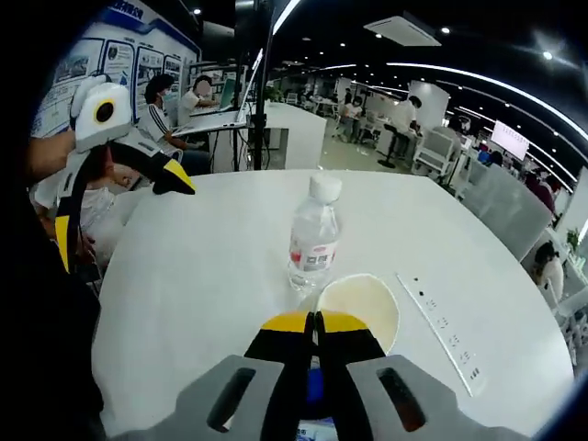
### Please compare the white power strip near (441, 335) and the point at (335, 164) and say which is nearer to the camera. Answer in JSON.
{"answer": "white power strip near (441, 335)"}

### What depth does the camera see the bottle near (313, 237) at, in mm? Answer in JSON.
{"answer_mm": 218}

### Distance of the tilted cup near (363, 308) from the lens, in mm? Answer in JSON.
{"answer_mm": 138}

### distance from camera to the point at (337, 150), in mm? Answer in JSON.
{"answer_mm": 3652}

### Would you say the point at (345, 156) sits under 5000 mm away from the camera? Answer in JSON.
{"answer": true}

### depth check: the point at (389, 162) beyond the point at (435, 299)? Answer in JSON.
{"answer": true}

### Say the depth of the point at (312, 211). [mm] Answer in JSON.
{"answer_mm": 211}

